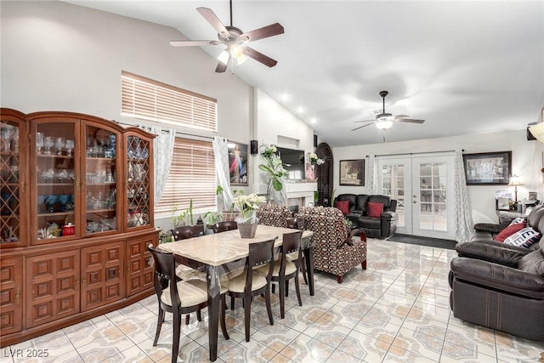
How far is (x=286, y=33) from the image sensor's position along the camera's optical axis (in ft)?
11.6

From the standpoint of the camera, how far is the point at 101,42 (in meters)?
3.24

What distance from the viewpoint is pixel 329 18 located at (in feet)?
10.2

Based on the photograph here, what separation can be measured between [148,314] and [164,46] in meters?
3.73

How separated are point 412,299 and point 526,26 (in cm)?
329

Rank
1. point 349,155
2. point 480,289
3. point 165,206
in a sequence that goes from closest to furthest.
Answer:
point 480,289
point 165,206
point 349,155

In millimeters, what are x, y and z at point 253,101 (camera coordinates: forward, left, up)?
(5352, 385, 1682)

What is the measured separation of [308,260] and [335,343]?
3.63 feet

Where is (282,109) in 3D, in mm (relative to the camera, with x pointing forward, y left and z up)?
(5977, -250, 1699)

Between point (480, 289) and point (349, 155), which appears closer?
point (480, 289)

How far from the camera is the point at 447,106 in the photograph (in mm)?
4824

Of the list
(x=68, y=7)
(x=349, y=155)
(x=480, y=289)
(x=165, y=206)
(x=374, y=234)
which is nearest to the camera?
(x=480, y=289)

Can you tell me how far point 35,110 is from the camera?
2.76 m

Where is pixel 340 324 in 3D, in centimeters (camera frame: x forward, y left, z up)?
(261, -70, -146)

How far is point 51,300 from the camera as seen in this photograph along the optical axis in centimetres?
250

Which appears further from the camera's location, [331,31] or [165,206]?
[165,206]

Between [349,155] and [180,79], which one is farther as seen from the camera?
[349,155]

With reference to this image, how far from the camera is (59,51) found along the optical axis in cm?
291

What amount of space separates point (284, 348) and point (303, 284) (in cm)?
145

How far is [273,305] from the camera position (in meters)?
3.01

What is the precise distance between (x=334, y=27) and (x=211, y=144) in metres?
2.69

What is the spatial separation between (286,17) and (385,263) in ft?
13.8

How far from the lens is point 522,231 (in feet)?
10.9
